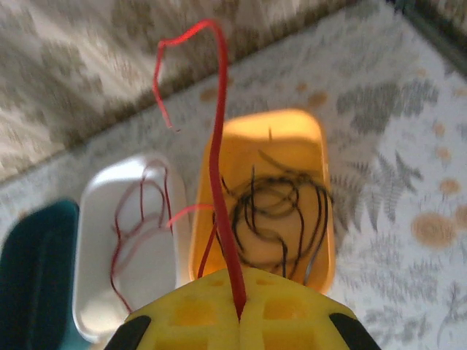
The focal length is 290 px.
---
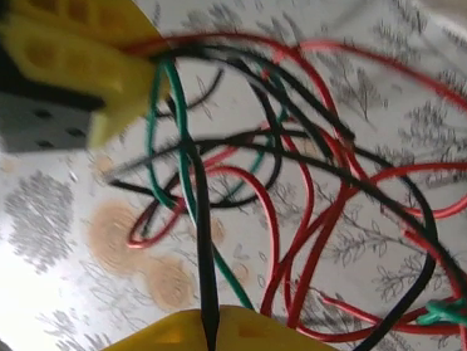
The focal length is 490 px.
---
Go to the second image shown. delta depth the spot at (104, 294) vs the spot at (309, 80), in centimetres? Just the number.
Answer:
5.6
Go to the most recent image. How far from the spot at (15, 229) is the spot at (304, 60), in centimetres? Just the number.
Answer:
21.0
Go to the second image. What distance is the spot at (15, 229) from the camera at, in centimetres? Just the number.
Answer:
30.7
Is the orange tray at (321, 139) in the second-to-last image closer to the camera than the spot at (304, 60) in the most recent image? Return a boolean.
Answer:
false
